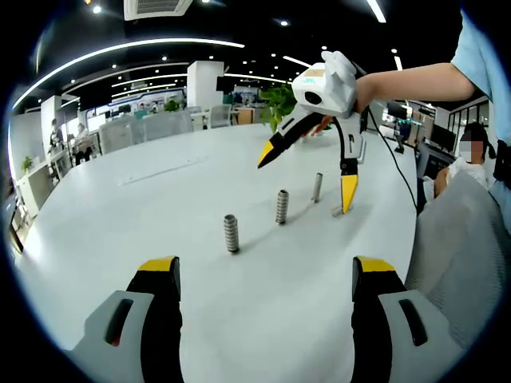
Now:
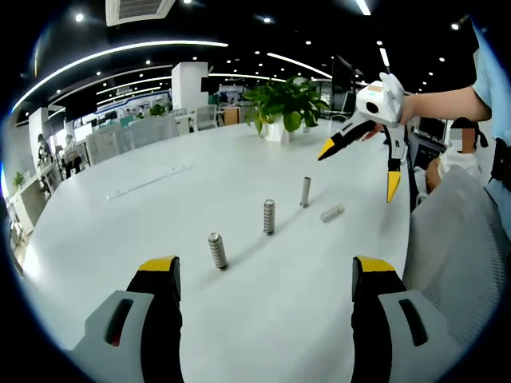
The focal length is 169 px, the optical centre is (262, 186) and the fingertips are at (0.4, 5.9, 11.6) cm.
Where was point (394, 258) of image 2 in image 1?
[400, 256]
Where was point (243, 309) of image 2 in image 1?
[251, 292]
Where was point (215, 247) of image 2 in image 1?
[230, 229]
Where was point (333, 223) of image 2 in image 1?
[342, 218]
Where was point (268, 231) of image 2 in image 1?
[280, 221]
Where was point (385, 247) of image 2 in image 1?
[391, 246]
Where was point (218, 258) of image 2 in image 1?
[231, 241]
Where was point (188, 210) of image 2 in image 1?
[201, 198]
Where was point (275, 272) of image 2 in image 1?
[285, 259]
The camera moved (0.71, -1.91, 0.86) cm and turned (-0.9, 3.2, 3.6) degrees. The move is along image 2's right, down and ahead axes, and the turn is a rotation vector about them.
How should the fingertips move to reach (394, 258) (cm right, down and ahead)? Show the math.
Match in image 1: (400, 256)
Lens distortion: too large to triangulate
Depth ≈ 18.1 cm
Right of the camera ≈ 20.2 cm
Down from the camera ≈ 11.0 cm
Offset = (right, down, depth) − fingertips = (20.2, 11.0, 18.1) − (0.4, 5.9, 11.6) = (19.8, 5.1, 6.5) cm
Is that point where the fingertips would close? no
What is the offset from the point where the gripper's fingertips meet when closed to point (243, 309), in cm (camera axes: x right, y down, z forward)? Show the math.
Match in image 1: (251, 292)
Lens distortion: too large to triangulate
Depth ≈ 14.4 cm
Right of the camera ≈ -2.0 cm
Down from the camera ≈ 13.1 cm
Offset = (right, down, depth) − fingertips = (-2.0, 13.1, 14.4) − (0.4, 5.9, 11.6) = (-2.4, 7.2, 2.8) cm
Is that point where the fingertips would close? no
